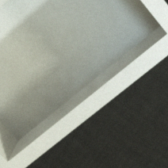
Prompt: The surface at (130, 43) is how far from the surface at (138, 125)? Roughly is fine.
Response: Roughly 4 cm.

Prompt: Distance of the surface at (151, 59) from the lens? Roughly is fine.
Response: Roughly 18 cm.

Prompt: Relative to the surface at (132, 64), how far back does the surface at (14, 72) sit? Roughly is fine.
Response: Roughly 3 cm.

Prompt: depth of the tray at (46, 44)
Roughly is fine.
Response: Roughly 21 cm.

Prompt: Say the depth of the surface at (138, 125). Roughly is fine.
Response: Roughly 22 cm.

Prompt: 9.5 cm: is the surface at (130, 43) farther than that from the camera?
Response: Yes.

